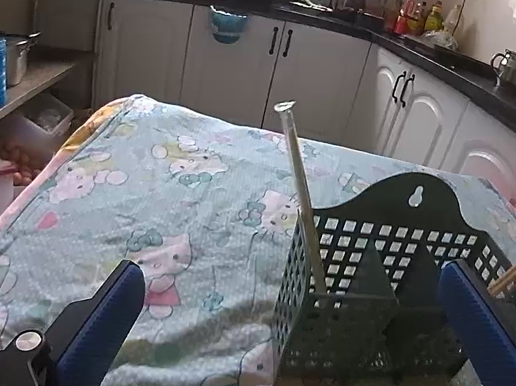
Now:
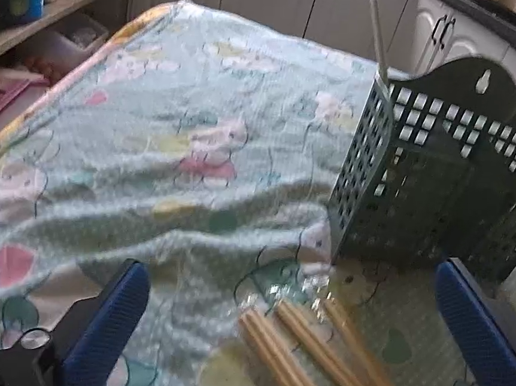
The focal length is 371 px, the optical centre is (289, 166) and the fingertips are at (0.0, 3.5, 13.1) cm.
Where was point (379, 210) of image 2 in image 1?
[316, 330]
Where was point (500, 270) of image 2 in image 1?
[450, 366]
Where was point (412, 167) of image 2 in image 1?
[336, 306]
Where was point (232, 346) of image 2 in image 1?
out of view
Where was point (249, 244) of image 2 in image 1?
[192, 375]
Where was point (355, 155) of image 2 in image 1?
[287, 285]
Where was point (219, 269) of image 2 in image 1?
out of view
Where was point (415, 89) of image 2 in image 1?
[342, 216]
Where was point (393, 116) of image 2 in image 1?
[320, 249]
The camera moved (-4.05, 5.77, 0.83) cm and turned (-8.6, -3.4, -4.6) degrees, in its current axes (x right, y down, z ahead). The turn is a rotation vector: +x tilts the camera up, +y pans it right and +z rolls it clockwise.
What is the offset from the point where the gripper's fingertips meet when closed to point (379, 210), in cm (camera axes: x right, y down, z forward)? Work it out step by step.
Match in image 1: (316, 330)
Lens distortion: too large to triangulate
Estimated depth ~ 24.1 cm
Right of the camera ~ 6.0 cm
Down from the camera ~ 3.0 cm
From the fingertips = (right, down, depth) - fingertips = (6.0, 3.0, 24.1) - (0.0, 3.5, 13.1) = (6.0, -0.5, 11.0) cm
Is that point where the fingertips would close? no
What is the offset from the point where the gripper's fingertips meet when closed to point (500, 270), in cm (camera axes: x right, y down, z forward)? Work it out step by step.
Match in image 1: (450, 366)
Lens distortion: too large to triangulate
Estimated depth ~ 28.7 cm
Right of the camera ~ 19.2 cm
Down from the camera ~ 9.5 cm
From the fingertips = (right, down, depth) - fingertips = (19.2, 9.5, 28.7) - (0.0, 3.5, 13.1) = (19.2, 6.0, 15.6) cm
Is that point where the fingertips would close? no
